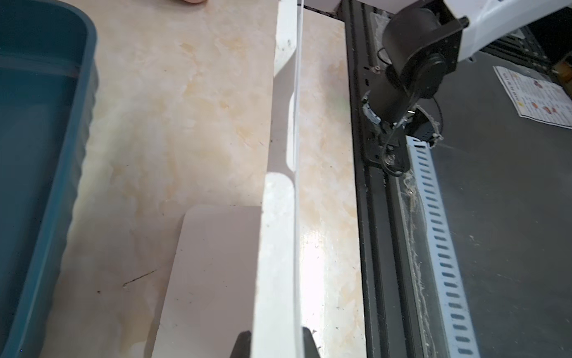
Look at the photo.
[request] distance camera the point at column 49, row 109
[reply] 0.293 m.
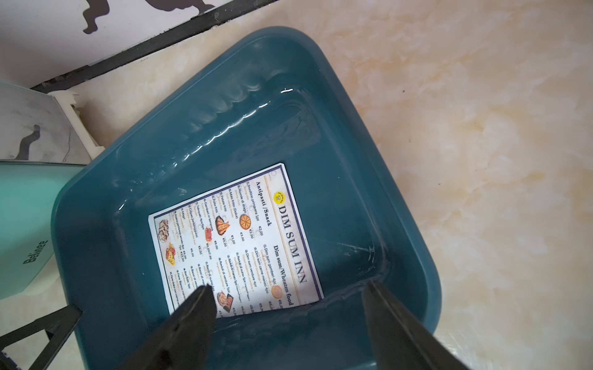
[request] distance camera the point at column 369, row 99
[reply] 0.206 m.
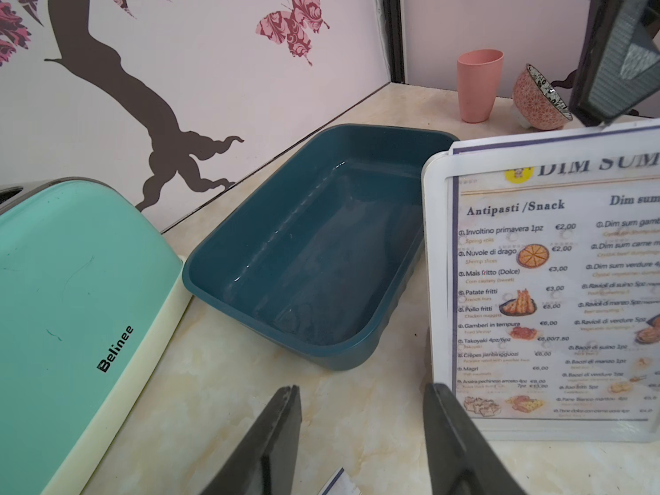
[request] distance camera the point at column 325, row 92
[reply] 0.712 m.
